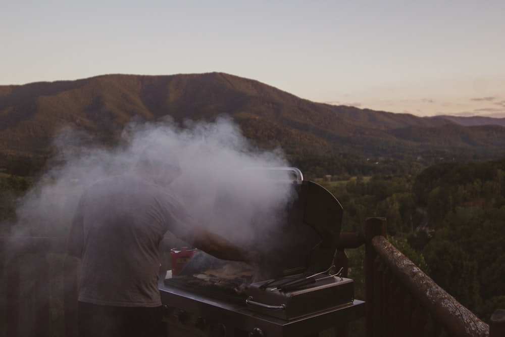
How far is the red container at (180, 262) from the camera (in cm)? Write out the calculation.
Endpoints: (176, 247), (176, 275)
Real size ≈ 16.5 cm
Size in the image = 275 − 247 = 28 px
Focal length ≈ 420 px
Depth = focal length × real size ÷ size in the image = 420 × 16.5 ÷ 28 = 247.5 cm
